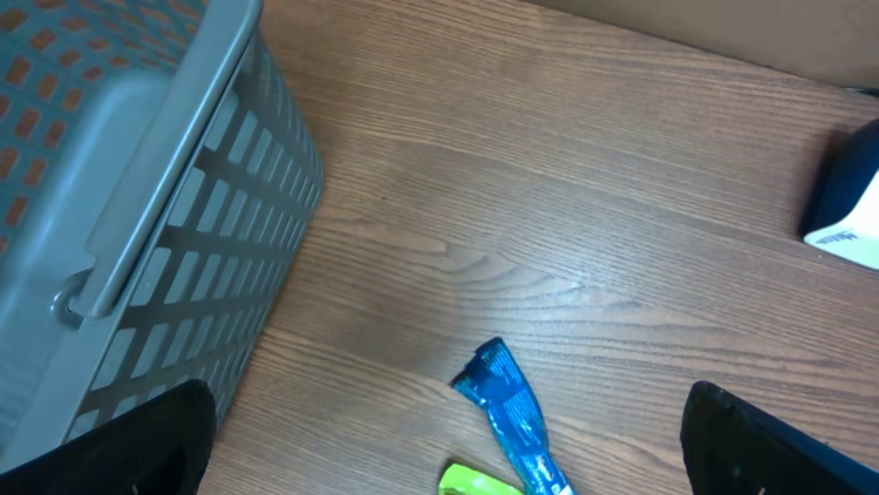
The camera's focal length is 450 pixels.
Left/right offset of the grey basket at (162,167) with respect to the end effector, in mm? 94 left
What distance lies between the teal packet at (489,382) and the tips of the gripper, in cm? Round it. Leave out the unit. 30
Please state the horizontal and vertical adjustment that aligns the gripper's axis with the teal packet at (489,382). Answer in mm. 41 right, 198 down
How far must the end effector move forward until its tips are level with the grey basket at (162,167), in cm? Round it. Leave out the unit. 8
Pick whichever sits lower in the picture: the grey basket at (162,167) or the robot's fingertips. the robot's fingertips
